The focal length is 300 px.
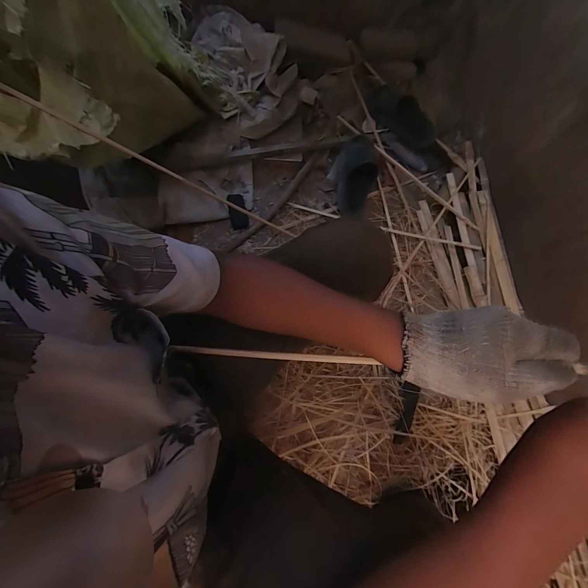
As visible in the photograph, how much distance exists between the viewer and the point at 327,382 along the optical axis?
709 millimetres

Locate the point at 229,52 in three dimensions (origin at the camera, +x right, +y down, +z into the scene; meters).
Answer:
(-0.192, -0.720, 0.883)

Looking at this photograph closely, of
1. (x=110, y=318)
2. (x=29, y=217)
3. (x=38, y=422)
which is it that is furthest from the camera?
(x=110, y=318)

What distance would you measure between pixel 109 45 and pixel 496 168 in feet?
3.300

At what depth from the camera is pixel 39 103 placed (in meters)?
0.452

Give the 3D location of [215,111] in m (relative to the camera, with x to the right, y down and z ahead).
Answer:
(-0.229, -0.530, 0.862)

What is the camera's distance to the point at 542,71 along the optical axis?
2.484ft

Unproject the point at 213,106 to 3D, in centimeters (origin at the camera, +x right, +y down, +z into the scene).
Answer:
(-23.1, -53.8, 85.1)

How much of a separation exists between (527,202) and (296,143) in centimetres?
67.6

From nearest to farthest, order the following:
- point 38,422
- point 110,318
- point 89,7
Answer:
point 38,422
point 110,318
point 89,7

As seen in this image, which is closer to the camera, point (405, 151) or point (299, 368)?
point (299, 368)

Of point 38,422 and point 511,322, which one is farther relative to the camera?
point 511,322

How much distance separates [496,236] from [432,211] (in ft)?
0.648

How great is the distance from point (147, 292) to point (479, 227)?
36.83 inches

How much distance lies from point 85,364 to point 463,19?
1.517 m

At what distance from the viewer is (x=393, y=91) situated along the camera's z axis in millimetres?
1067

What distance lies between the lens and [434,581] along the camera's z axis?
230 mm

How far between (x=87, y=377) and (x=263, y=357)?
0.652 feet

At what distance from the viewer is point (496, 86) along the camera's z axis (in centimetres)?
90.4

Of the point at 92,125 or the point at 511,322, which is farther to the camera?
the point at 92,125

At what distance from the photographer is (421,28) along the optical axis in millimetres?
1079

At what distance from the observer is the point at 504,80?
2.871ft

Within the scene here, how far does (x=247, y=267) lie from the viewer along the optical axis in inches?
12.63
